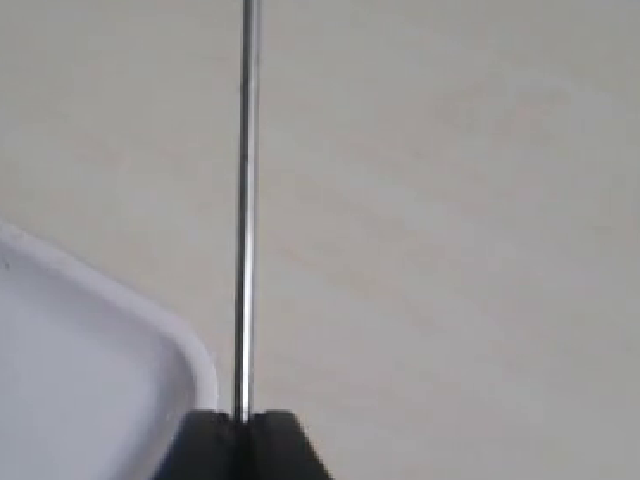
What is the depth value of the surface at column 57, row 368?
9.9 inches

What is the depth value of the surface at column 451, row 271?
10.9 inches

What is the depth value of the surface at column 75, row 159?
11.5 inches

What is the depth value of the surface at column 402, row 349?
10.3 inches

